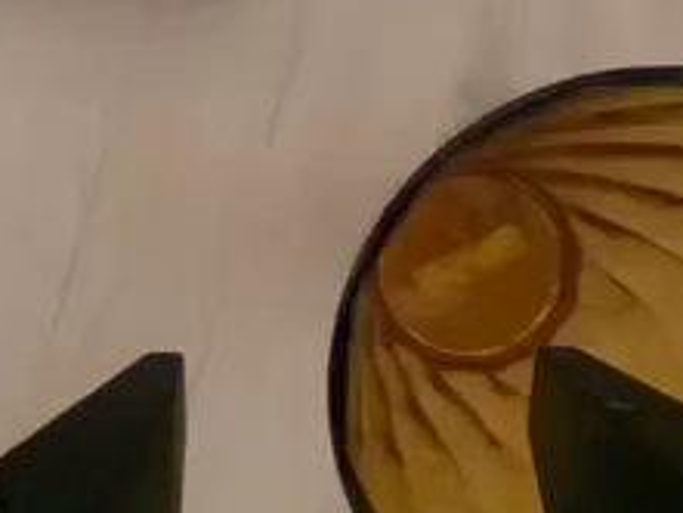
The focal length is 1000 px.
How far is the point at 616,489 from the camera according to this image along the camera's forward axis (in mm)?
83

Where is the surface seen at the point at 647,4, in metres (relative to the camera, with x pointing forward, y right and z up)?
(0.296, 0.087, 0.073)

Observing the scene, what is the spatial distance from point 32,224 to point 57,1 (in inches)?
2.62

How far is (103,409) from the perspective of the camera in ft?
0.282

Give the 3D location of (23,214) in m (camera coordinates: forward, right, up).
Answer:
(0.293, -0.096, 0.013)

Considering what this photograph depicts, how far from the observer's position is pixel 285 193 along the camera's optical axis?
0.972 ft

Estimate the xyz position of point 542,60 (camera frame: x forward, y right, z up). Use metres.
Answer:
(0.296, 0.057, 0.057)

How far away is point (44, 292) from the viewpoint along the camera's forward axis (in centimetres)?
29.6

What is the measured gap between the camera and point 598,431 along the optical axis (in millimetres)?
89

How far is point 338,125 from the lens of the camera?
0.295 m

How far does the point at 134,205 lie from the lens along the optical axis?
0.966 ft

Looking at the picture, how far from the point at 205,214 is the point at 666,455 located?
22.8 cm

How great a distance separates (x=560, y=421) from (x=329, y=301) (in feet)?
0.696

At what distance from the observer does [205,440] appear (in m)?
0.303

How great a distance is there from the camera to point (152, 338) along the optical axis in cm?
29.9
